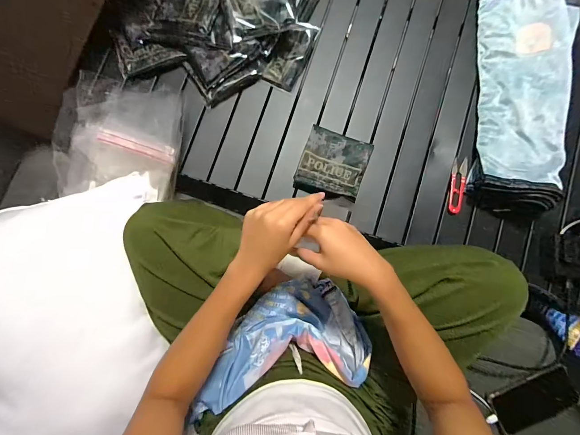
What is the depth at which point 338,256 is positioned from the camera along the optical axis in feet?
1.137

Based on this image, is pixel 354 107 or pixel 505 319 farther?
pixel 354 107

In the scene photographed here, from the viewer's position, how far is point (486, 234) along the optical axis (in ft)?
1.863

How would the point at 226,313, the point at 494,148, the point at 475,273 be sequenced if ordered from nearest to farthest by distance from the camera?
the point at 226,313, the point at 475,273, the point at 494,148

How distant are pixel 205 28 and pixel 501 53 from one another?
2.025 ft

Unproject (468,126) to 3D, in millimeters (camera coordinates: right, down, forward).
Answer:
(373, -191, 594)

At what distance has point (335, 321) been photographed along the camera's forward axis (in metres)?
0.508

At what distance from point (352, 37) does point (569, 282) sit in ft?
2.147

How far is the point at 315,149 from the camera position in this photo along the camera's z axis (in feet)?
1.850

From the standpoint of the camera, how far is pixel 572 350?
1.743 feet

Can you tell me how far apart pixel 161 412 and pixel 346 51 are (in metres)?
0.707

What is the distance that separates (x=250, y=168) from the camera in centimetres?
57.1

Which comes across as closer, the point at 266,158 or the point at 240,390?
the point at 240,390

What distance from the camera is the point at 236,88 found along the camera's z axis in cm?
58.4

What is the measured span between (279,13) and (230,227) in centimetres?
41.8

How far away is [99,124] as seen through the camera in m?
0.537

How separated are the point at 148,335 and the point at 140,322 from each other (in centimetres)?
2.5

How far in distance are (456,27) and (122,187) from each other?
30.73 inches

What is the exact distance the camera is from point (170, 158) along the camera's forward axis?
0.530 m

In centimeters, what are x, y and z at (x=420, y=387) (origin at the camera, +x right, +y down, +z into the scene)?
(16.6, 21.7, 36.2)

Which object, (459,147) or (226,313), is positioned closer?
(226,313)

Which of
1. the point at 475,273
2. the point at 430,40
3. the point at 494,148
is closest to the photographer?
the point at 475,273

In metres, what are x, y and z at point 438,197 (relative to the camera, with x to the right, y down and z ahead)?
(0.299, -0.040, 0.573)
